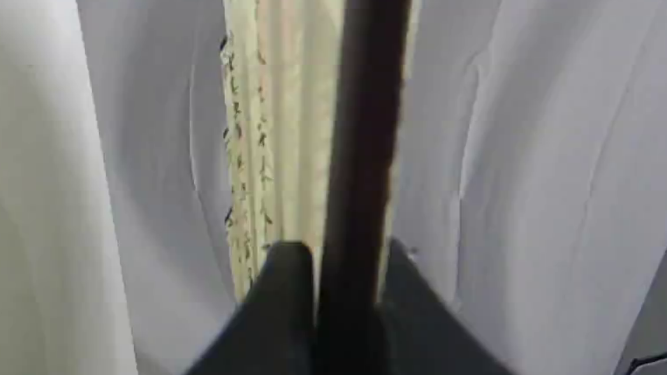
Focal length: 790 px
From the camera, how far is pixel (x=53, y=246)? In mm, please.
About 396 millimeters from the camera.
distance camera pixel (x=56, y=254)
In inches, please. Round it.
About 16 inches from the camera.
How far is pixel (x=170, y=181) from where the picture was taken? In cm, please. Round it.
Its depth is about 143 centimeters.
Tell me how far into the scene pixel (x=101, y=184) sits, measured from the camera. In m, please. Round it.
Somewhere near 0.47 meters.
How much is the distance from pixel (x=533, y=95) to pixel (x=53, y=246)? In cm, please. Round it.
111 centimeters or so.
